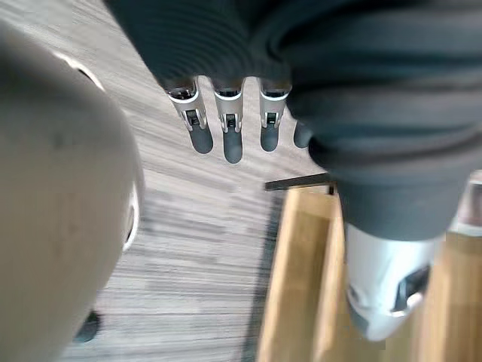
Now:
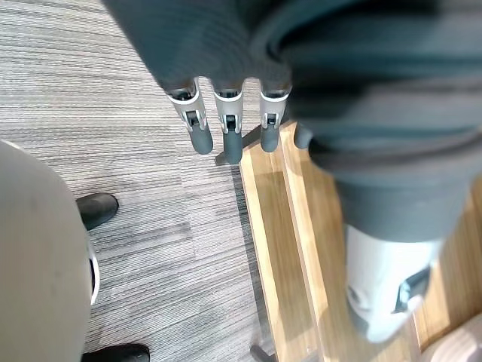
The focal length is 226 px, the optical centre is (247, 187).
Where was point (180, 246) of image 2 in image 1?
[205, 244]
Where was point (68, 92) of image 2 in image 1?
hidden
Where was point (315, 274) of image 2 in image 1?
[331, 312]
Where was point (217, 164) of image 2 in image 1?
[263, 189]
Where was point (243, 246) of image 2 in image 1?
[258, 268]
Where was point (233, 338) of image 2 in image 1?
[216, 353]
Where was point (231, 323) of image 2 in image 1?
[220, 336]
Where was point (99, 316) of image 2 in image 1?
[122, 276]
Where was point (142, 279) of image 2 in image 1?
[169, 259]
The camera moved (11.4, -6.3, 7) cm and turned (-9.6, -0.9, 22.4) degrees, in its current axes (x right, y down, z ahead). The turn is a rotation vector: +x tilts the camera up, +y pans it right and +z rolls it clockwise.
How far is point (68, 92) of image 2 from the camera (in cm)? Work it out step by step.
Same point in image 1: hidden, so can't triangulate
Depth: about 46.4 cm
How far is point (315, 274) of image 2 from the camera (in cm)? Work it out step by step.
Same point in image 1: (331, 312)
Lens distortion: small
Without the rotation = (331, 312) rotated by (9.6, 0.9, -22.4) degrees = (362, 229)
Parallax in x = 362 - 315 = 47 px
Pixels from centre = 362 - 247 = 115 px
Depth = (focal length * move right - pixels from centre * move ahead) / parallax = (226 * 11.4 - 115 * 7) / 47 = (2576.4 - 805) / 47 = 1771.4 / 47 = 37.7 cm
